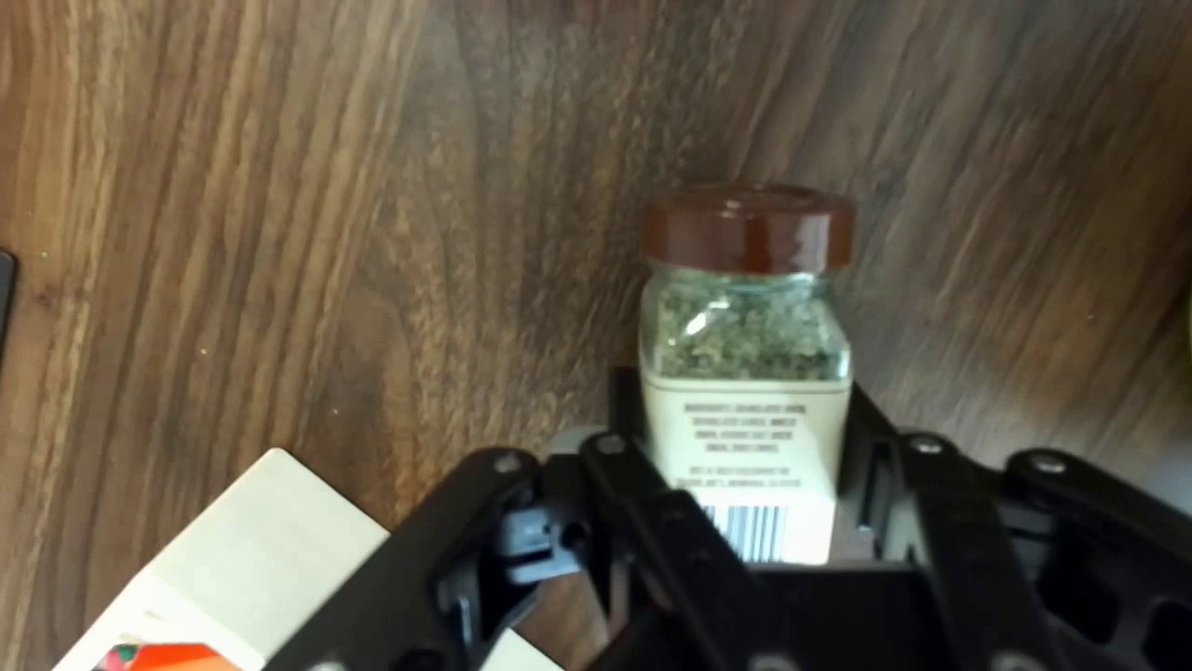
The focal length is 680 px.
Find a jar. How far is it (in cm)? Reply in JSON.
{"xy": [746, 335], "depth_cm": 13.6}
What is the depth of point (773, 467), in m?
0.140
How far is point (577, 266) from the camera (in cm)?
18.4
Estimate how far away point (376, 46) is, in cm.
16.8
